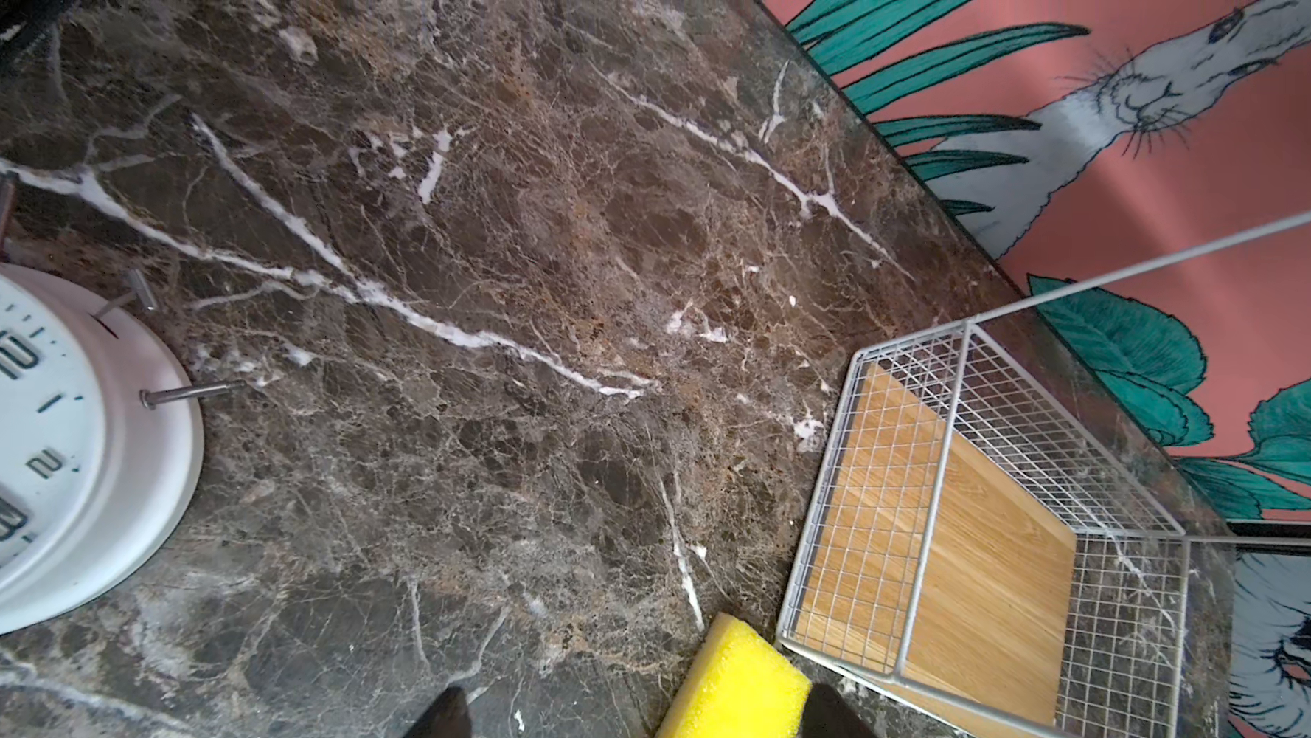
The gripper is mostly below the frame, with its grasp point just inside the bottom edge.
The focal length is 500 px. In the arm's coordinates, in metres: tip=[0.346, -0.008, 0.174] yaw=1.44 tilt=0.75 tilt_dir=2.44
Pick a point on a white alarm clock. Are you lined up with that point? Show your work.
White alarm clock: at (68, 471)
Spot straight below the gripper: (472, 591)
Error right in the image ≈ -0.126 m
Error up in the image ≈ 0.046 m
Image right, in the arm's axes = (cos(yaw), sin(yaw)) = (cos(1.44), sin(1.44)) = (0.130, 0.991)
Image up, in the arm's axes = (-sin(yaw), cos(yaw)) = (-0.991, 0.130)
Move = error right × image right + error up × image up = -0.126 × (0.130, 0.991) + 0.046 × (-0.991, 0.130) = (-0.062, -0.119) m
New position = tip + move = (0.346, -0.008) + (-0.062, -0.119) = (0.284, -0.127) m
Length of the move = √((-0.062)² + (-0.119)²) = 0.134 m
Lined up (within 0.02 m)? 0.134 ≥ 0.02, so no
